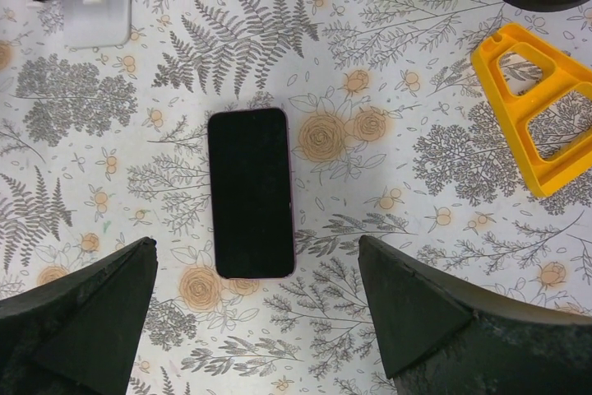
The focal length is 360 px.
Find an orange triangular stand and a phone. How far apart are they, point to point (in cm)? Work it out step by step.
Orange triangular stand: at (552, 177), depth ~ 26.8 cm
Phone: at (250, 193), depth ~ 30.7 cm
Difference across the image ~ 23.2 cm
Depth difference = 30.7 - 26.8 = 3.9 cm
Distance = sqrt(difference across the image**2 + depth difference**2) = sqrt(23.2**2 + 3.9**2) = 23.5 cm
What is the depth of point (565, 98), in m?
0.281
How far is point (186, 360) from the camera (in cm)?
32.4
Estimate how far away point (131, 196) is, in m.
0.333
